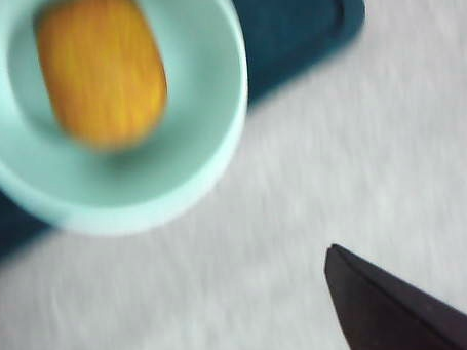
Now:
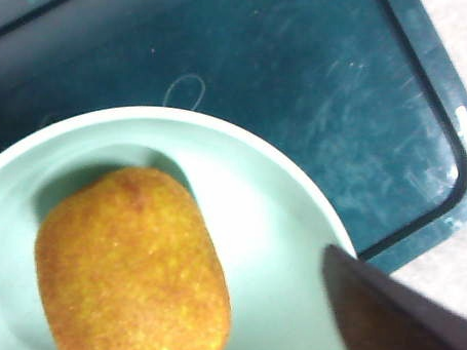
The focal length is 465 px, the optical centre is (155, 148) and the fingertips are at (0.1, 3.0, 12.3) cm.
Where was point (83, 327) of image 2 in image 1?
[69, 86]
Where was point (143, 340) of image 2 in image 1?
[108, 93]
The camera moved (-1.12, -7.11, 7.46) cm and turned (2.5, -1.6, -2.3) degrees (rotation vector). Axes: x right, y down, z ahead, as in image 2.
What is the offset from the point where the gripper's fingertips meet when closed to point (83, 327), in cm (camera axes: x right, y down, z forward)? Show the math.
In image 1: (69, 86)
Lens distortion: small
With the camera's turn undone = (69, 86) rotated by (-2.5, 1.6, 2.3) degrees = (85, 104)
Disparity in y = 104 - 327 = -223 px
Pixels from centre = 104 - 148 = -44 px
Depth = (focal length × move down - pixels from centre × move ahead) / disparity = (465 × (-7.11) - (-44) × 7.46) / (-223) = (-3306.15 - (-328.24)) / (-223) = -2977.91 / (-223) = 13.4 cm
Right of the camera = (x - centre x) × depth / focal length = (83 - 155) × 13.4 / 465 = -2.1 cm
Down from the camera = (y - centre y) × depth / focal length = (327 - 148) × 13.4 / 465 = 5.2 cm
From the fingertips = (right, down, depth) - fingertips = (-2.1, 5.2, 13.4) - (0.1, 3.0, 12.3) = (-2.2, 2.2, 1.1) cm
Between the fingers? no
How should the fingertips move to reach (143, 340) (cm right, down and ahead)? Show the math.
In image 1: (108, 93)
Lens distortion: small
With the camera's turn undone = (108, 93) rotated by (-2.5, 1.6, 2.3) degrees = (123, 112)
Disparity in y = 112 - 340 = -228 px
Pixels from centre = 112 - 148 = -36 px
Depth = (focal length × move down - pixels from centre × move ahead) / disparity = (465 × (-7.11) - (-36) × 7.46) / (-228) = (-3306.15 - (-268.56)) / (-228) = -3037.59 / (-228) = 13.3 cm
Right of the camera = (x - centre x) × depth / focal length = (143 - 155) × 13.3 / 465 = -0.3 cm
Down from the camera = (y - centre y) × depth / focal length = (340 - 148) × 13.3 / 465 = 5.5 cm
From the fingertips = (right, down, depth) - fingertips = (-0.3, 5.5, 13.3) - (0.1, 3.0, 12.3) = (-0.4, 2.5, 1.0) cm
Between the fingers? no
